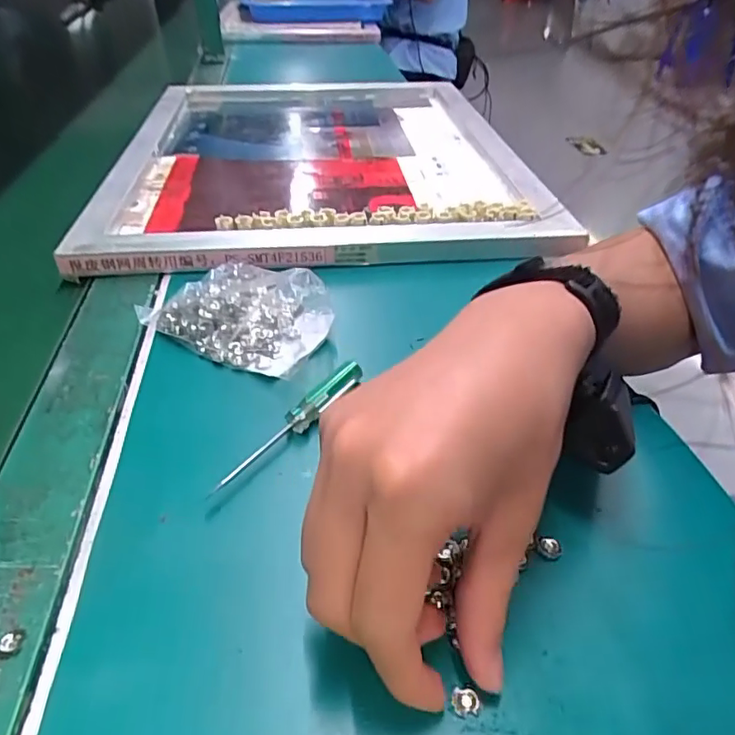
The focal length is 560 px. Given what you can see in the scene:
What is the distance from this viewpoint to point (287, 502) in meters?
0.28

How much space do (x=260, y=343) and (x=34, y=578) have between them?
0.18 meters

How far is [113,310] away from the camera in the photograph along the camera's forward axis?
0.40 m

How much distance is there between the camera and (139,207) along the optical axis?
0.50m

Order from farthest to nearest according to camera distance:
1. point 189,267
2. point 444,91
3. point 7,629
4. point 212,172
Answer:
point 444,91 > point 212,172 > point 189,267 > point 7,629

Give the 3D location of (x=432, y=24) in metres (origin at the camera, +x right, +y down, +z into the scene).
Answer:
(0.163, -0.866, 1.422)

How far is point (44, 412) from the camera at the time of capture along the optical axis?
0.32m

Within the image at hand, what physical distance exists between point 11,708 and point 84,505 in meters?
0.09

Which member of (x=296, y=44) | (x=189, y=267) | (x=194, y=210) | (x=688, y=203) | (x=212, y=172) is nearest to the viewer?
(x=688, y=203)

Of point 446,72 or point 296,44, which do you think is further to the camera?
point 446,72

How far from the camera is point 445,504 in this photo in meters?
0.17

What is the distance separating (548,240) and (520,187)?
0.349 feet

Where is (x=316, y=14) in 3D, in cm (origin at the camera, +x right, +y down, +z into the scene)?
(-10.2, -70.3, 112.1)

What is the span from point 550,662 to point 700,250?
9.56 inches

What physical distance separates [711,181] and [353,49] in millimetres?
955

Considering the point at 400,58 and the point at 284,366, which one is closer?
the point at 284,366

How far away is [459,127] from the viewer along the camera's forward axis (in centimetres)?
70.0

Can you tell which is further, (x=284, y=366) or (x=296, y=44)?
(x=296, y=44)

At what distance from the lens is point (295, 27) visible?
41.77 inches

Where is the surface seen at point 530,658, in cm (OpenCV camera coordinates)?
(6.3, 11.3, 21.9)

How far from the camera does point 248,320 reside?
377mm

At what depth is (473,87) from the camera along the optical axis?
159.4cm

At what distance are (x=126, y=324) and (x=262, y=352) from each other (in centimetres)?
10.0
